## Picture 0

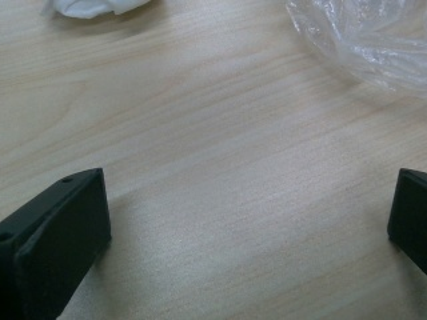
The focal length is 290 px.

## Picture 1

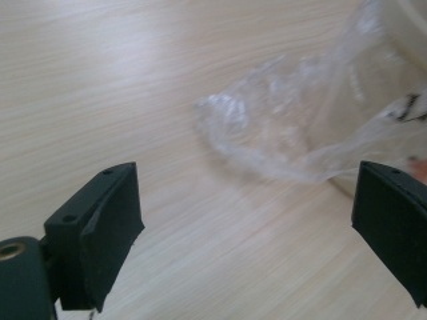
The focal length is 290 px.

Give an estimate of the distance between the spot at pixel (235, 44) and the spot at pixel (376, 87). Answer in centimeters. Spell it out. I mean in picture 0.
Seven centimetres.
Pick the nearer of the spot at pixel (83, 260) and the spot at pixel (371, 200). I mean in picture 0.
The spot at pixel (83, 260).
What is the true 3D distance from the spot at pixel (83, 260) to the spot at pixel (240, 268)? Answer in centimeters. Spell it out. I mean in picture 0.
Five centimetres.
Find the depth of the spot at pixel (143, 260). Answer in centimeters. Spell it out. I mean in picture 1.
Eighteen centimetres.
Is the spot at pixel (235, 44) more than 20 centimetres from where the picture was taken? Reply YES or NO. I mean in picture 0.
NO.
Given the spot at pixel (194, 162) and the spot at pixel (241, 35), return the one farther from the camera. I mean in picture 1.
The spot at pixel (241, 35).
